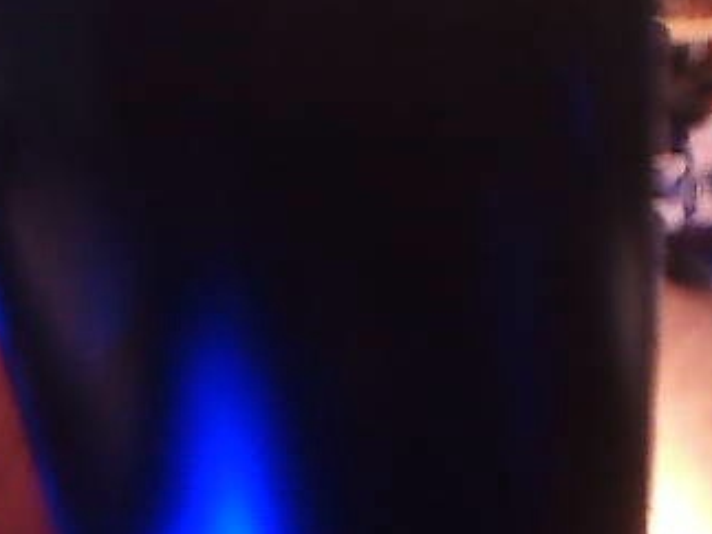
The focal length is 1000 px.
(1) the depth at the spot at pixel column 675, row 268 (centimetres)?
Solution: 39.9 cm
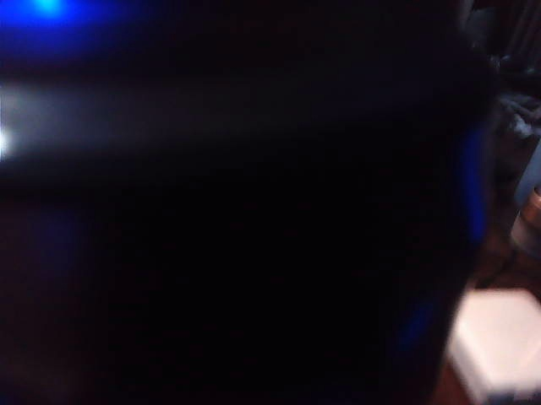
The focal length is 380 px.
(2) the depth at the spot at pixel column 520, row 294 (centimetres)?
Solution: 30.1 cm
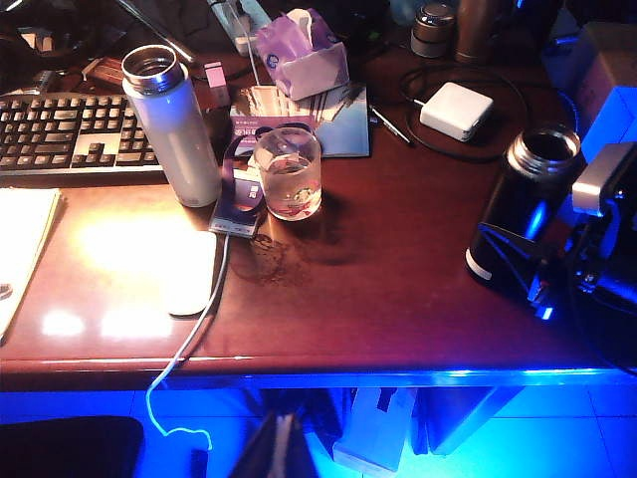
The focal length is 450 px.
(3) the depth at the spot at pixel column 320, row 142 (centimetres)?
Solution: 64.8 cm
